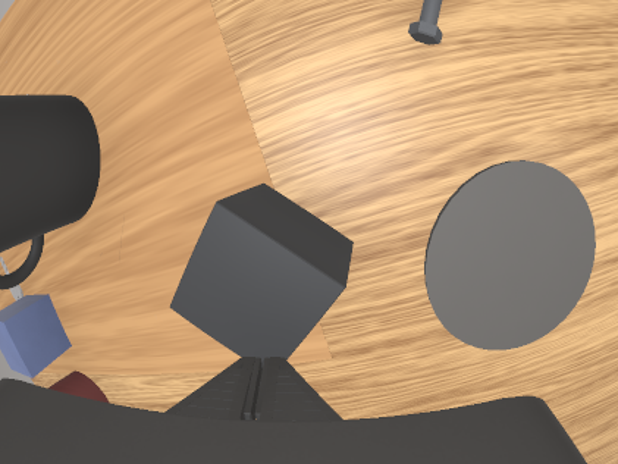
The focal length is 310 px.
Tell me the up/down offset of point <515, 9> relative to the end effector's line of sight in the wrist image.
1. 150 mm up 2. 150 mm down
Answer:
1
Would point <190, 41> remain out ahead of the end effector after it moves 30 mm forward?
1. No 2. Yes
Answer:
2
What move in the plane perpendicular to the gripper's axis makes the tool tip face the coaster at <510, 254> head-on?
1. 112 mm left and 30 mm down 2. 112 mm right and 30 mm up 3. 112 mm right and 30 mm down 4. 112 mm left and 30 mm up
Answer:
2
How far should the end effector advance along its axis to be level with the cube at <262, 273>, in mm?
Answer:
9 mm
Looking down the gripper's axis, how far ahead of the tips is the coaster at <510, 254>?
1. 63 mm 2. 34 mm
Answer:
2
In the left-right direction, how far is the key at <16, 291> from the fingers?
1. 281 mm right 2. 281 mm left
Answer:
2
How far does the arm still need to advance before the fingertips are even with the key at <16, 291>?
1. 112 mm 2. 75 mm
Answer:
1
